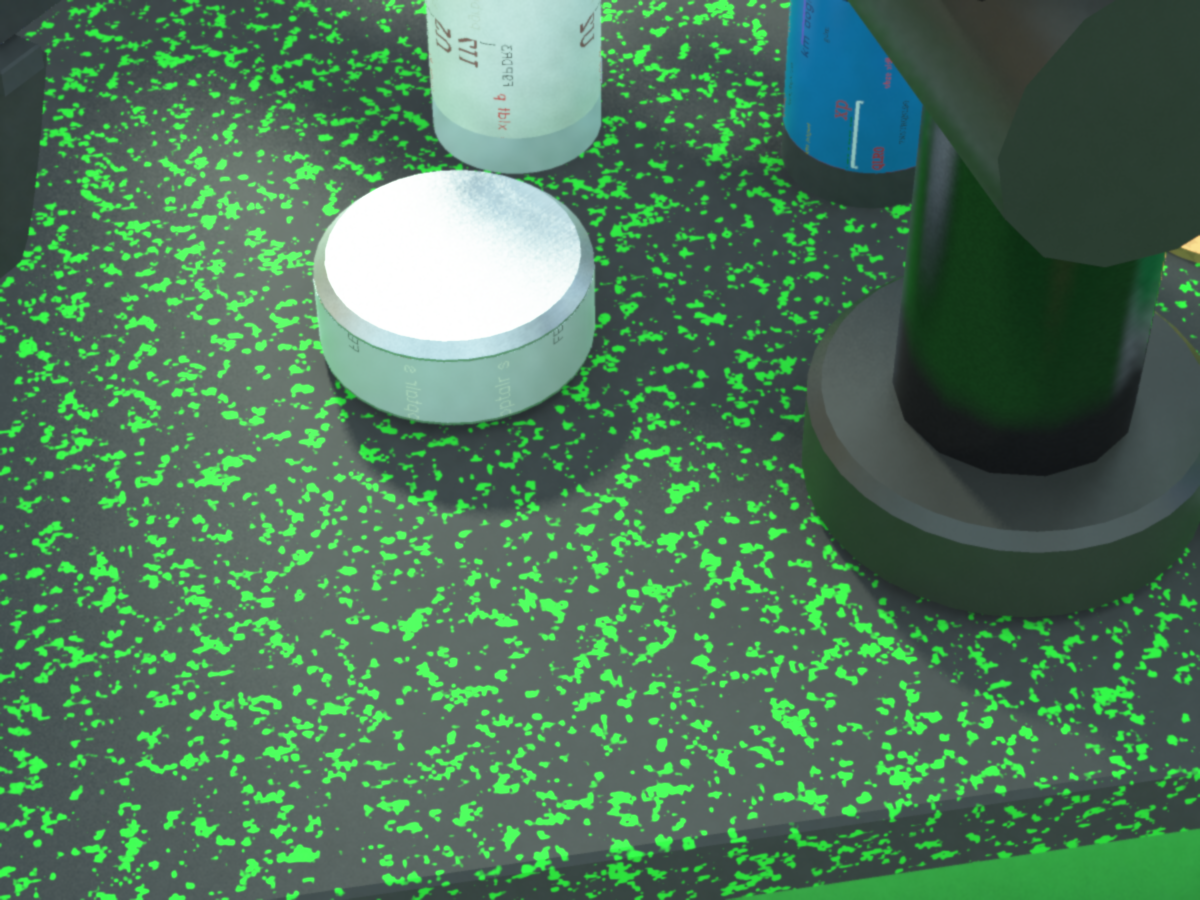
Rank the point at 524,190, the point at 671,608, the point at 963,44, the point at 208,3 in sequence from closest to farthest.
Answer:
the point at 963,44, the point at 671,608, the point at 524,190, the point at 208,3

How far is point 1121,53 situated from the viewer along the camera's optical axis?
1.934ft

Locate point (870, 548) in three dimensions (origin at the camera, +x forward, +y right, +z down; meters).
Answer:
(0.727, 0.076, 0.028)

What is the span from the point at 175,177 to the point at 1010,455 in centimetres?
30.8

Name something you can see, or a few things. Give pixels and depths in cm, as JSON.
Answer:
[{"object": "can", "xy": [455, 297], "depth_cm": 76.6}]

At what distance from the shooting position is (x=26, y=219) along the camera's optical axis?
1.738 feet

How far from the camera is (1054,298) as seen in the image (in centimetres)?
66.8

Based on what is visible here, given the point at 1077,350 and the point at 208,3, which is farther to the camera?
the point at 208,3

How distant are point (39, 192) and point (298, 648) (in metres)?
0.220

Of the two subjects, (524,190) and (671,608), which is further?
(524,190)

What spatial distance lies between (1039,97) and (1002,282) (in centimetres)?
8.6

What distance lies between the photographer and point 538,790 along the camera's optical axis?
684 mm

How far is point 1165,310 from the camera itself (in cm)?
81.3

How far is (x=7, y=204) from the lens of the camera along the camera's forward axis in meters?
0.518

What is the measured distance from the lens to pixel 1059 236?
2.052 feet

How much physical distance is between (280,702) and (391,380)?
0.363 feet

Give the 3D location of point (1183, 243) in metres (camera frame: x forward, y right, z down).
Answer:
(0.644, 0.145, -0.051)

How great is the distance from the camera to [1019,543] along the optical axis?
27.60 inches
